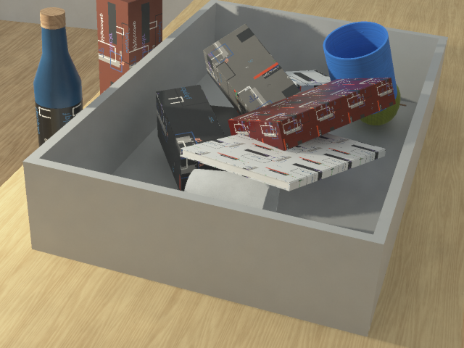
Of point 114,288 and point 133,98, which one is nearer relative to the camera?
point 114,288

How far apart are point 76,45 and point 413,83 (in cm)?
271.5

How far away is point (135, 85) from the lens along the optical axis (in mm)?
1098

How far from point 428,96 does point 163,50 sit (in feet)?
1.265

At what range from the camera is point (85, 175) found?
85.7cm

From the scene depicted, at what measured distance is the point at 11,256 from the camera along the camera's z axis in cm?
92.5

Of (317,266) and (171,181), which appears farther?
(171,181)

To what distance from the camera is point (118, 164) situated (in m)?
1.100

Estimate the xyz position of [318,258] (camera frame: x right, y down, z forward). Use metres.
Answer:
(0.088, 0.086, 0.808)

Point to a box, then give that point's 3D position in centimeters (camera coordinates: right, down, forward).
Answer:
[185, 127], at (-6.0, -5.9, 102.7)

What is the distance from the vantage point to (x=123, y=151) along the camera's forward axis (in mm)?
1107

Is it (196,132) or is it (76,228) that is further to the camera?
(196,132)

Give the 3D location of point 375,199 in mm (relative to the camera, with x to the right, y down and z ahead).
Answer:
(192, 34, 1061)

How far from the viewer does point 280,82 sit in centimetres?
109.7

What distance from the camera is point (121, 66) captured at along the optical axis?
1222 millimetres

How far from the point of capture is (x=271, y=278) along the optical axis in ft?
2.760

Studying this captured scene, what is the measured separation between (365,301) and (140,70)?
18.78 inches

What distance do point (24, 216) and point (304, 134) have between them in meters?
0.363
